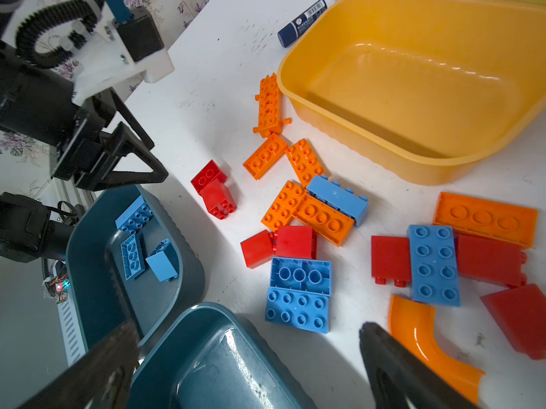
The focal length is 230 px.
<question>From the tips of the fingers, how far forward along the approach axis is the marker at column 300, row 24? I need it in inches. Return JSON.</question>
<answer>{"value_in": 16.0}</answer>
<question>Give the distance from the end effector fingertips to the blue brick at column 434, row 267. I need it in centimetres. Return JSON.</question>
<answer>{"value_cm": 19.4}</answer>
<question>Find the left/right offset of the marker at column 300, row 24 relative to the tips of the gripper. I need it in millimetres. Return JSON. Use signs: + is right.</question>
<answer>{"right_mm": 96}</answer>
